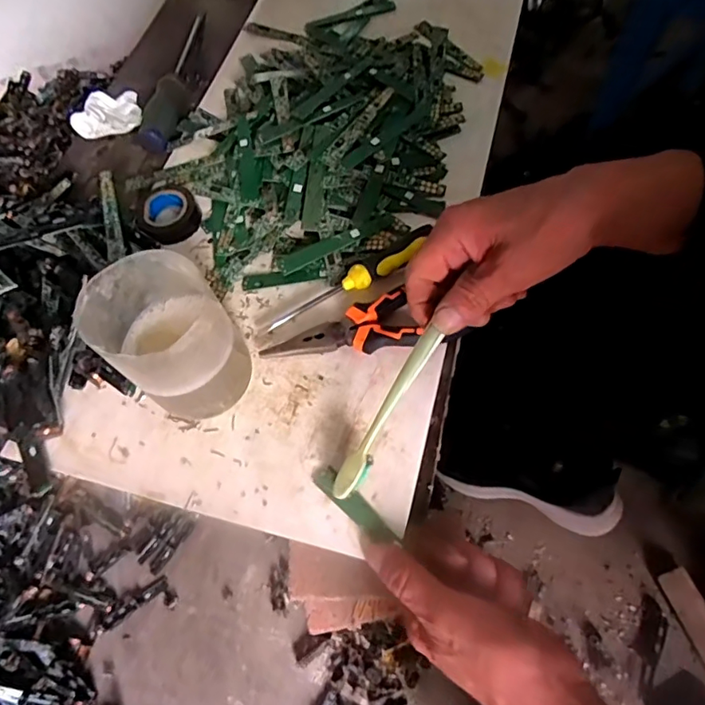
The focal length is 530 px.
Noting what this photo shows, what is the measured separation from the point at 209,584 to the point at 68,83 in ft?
3.39

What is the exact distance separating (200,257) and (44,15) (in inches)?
37.15

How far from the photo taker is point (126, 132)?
0.52m

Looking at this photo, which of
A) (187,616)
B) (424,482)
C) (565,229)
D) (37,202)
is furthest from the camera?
(187,616)

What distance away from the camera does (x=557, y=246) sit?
28.9cm

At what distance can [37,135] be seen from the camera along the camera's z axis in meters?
1.09

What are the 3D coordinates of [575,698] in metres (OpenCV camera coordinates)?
(0.106, 0.164, 0.249)

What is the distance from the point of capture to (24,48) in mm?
1052

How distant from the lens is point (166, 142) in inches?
19.59

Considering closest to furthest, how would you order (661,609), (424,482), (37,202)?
(424,482) → (37,202) → (661,609)

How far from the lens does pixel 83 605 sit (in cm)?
72.2

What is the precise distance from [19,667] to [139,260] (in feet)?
2.12

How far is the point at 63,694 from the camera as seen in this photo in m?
0.65

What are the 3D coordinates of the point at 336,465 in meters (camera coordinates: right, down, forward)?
(-0.010, 0.074, 0.347)

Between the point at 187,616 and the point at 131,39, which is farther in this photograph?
the point at 131,39

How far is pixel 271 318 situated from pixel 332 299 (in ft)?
0.16

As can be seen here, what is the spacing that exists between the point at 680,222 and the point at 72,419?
0.42 metres

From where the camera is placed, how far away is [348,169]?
440mm

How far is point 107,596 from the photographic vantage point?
2.397 ft

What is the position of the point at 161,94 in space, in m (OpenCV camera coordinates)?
(-0.183, -0.248, 0.504)

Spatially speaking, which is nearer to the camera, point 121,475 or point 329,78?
point 121,475

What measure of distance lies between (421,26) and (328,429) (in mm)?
432

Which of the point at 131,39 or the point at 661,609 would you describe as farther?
the point at 131,39
